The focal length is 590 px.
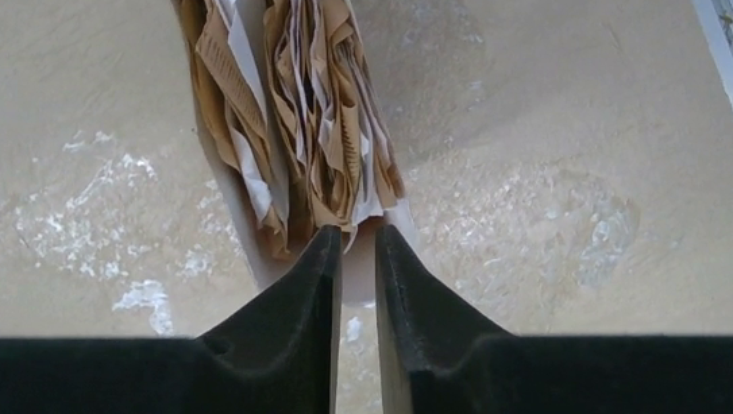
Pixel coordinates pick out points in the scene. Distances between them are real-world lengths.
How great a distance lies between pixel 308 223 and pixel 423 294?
0.353ft

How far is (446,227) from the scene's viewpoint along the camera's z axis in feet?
1.10

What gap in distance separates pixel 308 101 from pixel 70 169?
8.23 inches

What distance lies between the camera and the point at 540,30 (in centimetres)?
30.4

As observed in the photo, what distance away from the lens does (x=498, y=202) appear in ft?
1.09

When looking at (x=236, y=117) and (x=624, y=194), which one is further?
(x=624, y=194)

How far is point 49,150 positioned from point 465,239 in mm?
236

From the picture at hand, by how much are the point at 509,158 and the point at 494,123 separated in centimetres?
2.2

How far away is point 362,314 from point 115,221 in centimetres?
15.1

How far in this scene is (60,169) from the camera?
1.050ft

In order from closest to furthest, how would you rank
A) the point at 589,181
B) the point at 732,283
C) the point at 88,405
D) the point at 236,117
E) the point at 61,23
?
the point at 88,405
the point at 236,117
the point at 61,23
the point at 589,181
the point at 732,283

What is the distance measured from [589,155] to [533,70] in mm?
58

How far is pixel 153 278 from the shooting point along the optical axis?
341 mm

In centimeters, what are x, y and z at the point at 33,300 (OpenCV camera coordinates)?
(-19.5, 5.4, 34.3)

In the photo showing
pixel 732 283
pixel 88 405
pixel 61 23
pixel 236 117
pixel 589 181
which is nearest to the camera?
pixel 88 405

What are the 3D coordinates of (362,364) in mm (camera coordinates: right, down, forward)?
(-3, 95, 361)

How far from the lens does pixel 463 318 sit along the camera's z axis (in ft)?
0.28

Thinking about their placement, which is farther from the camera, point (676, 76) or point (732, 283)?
point (732, 283)

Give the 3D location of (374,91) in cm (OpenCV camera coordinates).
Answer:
(0.4, -6.2, 31.1)

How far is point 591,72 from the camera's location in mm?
311

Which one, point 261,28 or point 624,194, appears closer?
point 261,28

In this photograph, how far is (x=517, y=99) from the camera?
31.5cm

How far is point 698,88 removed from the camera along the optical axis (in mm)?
316
